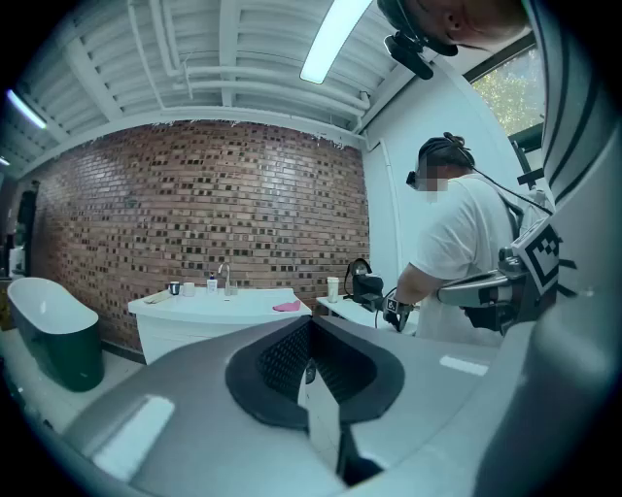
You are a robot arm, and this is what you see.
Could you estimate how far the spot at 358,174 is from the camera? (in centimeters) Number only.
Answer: 162.3
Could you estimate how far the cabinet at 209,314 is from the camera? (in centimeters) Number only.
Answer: 57.6
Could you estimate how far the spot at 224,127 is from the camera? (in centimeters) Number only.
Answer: 110.8
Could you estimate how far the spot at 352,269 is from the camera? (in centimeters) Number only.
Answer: 110.8
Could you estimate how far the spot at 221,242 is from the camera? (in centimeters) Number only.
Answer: 106.6
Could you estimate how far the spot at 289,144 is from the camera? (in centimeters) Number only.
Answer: 134.2
